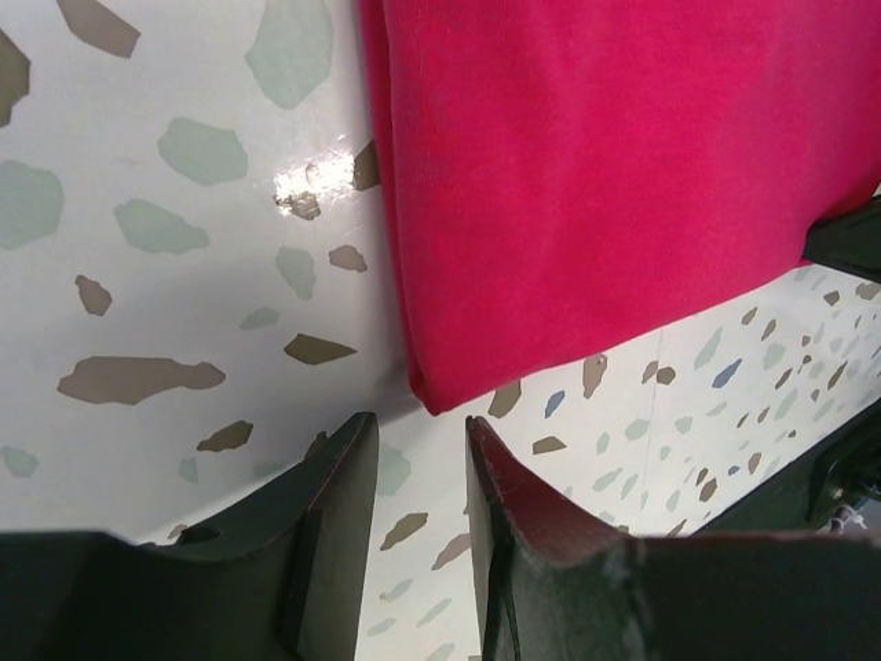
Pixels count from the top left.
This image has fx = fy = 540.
left or right from the gripper to the pink fabric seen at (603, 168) ... Right.
forward gap from fingertips along the gripper's axis to the pink fabric ... 2.0 in.
